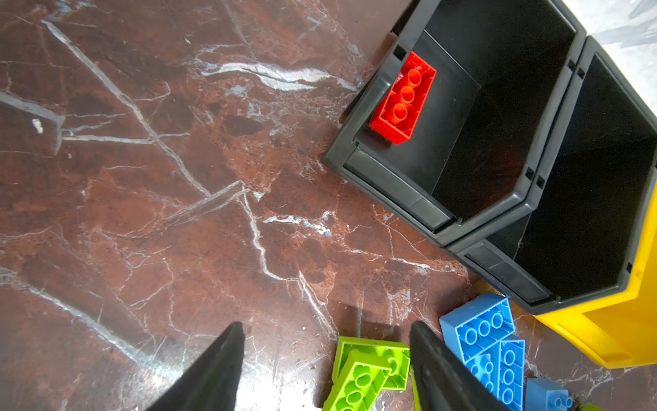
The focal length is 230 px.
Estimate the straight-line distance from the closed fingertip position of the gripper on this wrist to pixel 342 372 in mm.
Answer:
101

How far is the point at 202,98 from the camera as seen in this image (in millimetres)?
170

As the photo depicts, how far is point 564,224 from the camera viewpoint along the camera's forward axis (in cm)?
22.0

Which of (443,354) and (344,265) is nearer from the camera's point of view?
(443,354)

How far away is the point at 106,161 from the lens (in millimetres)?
153

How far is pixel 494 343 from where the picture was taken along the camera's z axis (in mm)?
208

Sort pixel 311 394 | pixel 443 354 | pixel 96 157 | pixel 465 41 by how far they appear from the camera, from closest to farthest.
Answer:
pixel 443 354 → pixel 96 157 → pixel 311 394 → pixel 465 41

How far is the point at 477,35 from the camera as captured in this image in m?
0.202

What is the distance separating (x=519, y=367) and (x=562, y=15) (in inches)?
10.90

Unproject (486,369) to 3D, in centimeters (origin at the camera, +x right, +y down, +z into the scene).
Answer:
(14.6, 14.1, 21.0)

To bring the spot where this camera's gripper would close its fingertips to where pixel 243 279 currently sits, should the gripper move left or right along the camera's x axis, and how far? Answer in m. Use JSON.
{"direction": "left", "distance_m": 0.063}

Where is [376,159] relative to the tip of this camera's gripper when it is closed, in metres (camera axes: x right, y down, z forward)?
(0.034, -0.079, 0.062)

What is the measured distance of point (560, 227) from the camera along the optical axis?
22.0cm

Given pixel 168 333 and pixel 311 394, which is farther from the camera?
pixel 311 394

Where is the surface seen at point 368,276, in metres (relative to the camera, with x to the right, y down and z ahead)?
(0.036, 0.059, 0.202)

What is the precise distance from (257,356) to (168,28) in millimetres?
234

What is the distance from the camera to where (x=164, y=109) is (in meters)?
0.163

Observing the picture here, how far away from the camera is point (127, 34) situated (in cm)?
15.8

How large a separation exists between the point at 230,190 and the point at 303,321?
11.2 centimetres

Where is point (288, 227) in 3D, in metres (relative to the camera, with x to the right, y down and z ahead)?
(-0.030, 0.018, 0.184)

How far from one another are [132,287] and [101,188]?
0.212ft

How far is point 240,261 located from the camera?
0.568ft

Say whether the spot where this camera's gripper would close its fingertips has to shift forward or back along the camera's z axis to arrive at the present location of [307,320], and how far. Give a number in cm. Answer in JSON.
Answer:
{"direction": "forward", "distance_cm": 9.1}

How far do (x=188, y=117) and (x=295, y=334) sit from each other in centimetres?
17.3

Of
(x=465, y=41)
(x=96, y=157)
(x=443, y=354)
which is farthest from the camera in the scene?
(x=465, y=41)

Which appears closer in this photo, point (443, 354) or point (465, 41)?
point (443, 354)

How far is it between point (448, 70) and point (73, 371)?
1.207 feet
